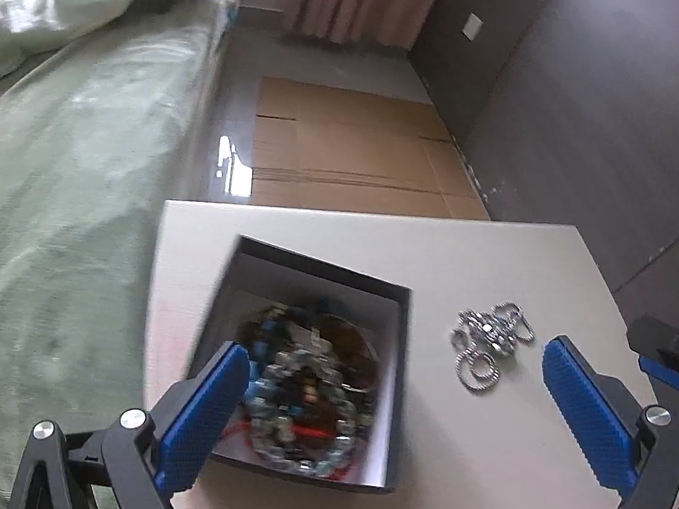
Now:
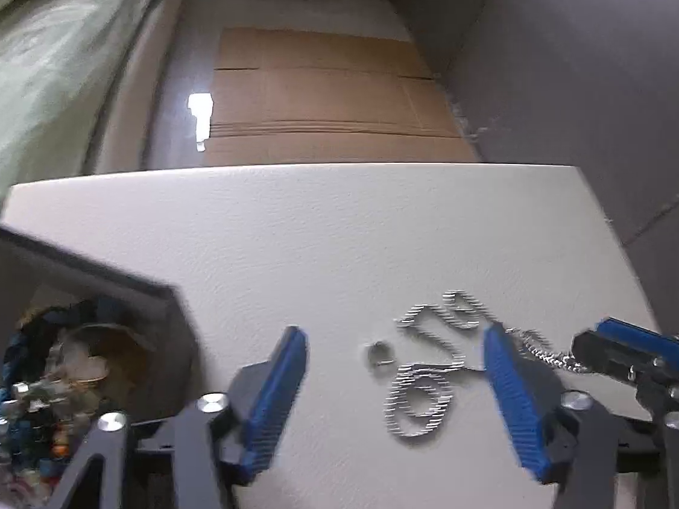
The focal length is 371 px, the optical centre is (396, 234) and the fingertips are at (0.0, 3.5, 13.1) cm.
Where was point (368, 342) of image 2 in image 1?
[451, 330]
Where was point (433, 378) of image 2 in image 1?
[488, 354]
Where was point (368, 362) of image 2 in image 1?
[451, 341]
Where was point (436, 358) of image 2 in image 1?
[489, 343]
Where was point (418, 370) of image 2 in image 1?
[479, 349]
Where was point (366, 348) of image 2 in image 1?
[451, 333]
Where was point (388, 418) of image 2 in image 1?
[464, 375]
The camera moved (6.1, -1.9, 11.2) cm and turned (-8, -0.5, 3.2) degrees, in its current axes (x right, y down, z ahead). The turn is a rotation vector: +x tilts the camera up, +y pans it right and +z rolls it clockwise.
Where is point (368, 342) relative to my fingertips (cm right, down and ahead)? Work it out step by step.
In image 1: (451, 330)
Lens distortion: small
With the camera's turn undone = (451, 330) rotated by (8, 0.5, -3.2) degrees = (457, 273)
Shift in x = 457 − 368 = 89 px
Pixels from centre = 457 − 396 = 61 px
Depth = (focal length × move right − pixels from centre × move ahead) ÷ shift = (371 × 6.1 − 61 × 11.2) ÷ 89 = (2263.1 − 683.2) ÷ 89 = 1579.9 ÷ 89 = 17.8 cm
Right of the camera ≈ -1.4 cm
Down from the camera ≈ 5.4 cm
From the fingertips = (right, down, depth) − fingertips = (-1.4, 5.4, 17.8) − (0.0, 3.5, 13.1) = (-1.4, 1.9, 4.7) cm
If I closed now, would that point be between the fingertips? no
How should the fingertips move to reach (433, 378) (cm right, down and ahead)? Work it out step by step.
In image 1: (488, 354)
Lens distortion: small
With the camera's turn undone = (488, 354) rotated by (8, 0.5, -3.2) degrees = (493, 294)
Shift in y = 294 − 378 = -84 px
Pixels from centre = 294 − 234 = 60 px
Depth = (focal length × move down − pixels from centre × move ahead) ÷ shift = (371 × (-1.9) − 60 × 11.2) ÷ (-84) = (-704.9 − 672) ÷ (-84) = -1376.9 ÷ (-84) = 16.4 cm
Right of the camera ≈ 1.7 cm
Down from the camera ≈ 6.8 cm
From the fingertips = (right, down, depth) − fingertips = (1.7, 6.8, 16.4) − (0.0, 3.5, 13.1) = (1.7, 3.3, 3.3) cm
If I closed now, would that point be between the fingertips? no
